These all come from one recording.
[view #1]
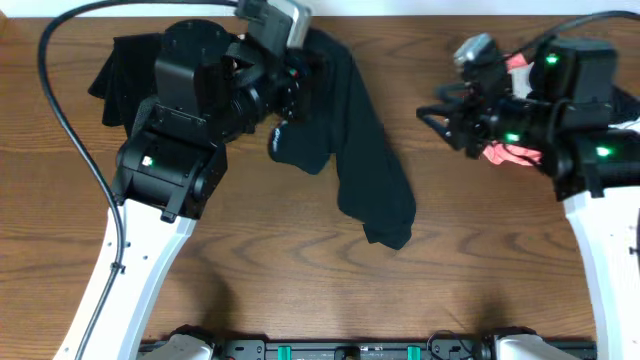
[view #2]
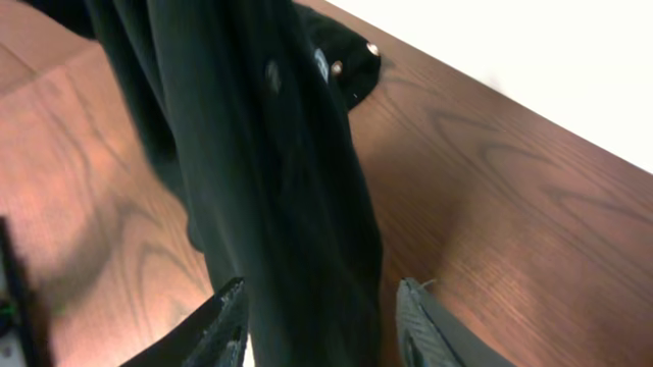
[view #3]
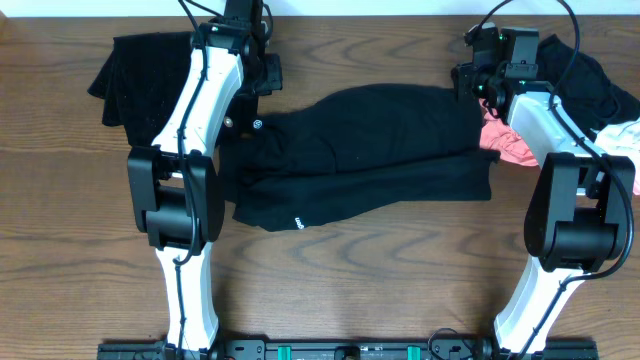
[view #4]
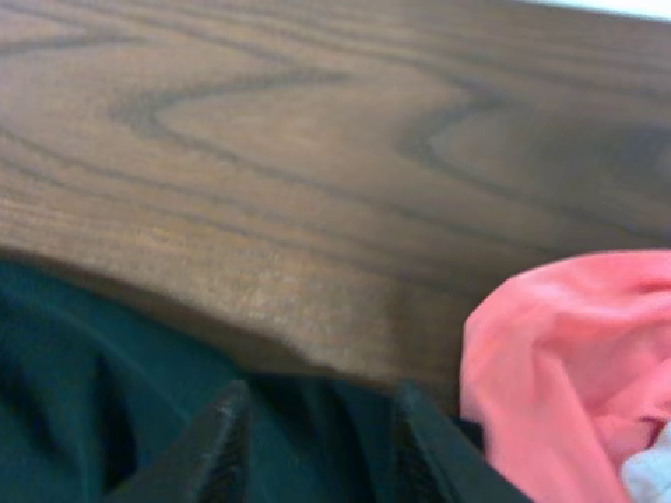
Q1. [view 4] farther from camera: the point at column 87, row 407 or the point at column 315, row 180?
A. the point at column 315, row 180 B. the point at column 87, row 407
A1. A.

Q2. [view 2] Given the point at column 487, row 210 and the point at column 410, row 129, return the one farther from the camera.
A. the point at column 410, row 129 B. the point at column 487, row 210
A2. A.

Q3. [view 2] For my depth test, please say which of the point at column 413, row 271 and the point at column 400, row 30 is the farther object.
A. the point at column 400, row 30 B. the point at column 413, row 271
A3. A.

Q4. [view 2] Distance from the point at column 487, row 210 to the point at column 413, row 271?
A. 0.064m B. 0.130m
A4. B.

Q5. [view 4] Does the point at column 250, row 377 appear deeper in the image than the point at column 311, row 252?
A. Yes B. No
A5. B.

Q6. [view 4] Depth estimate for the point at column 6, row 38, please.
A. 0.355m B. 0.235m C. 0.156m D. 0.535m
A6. B.

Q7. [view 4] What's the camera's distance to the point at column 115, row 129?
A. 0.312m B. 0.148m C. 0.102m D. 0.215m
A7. D.

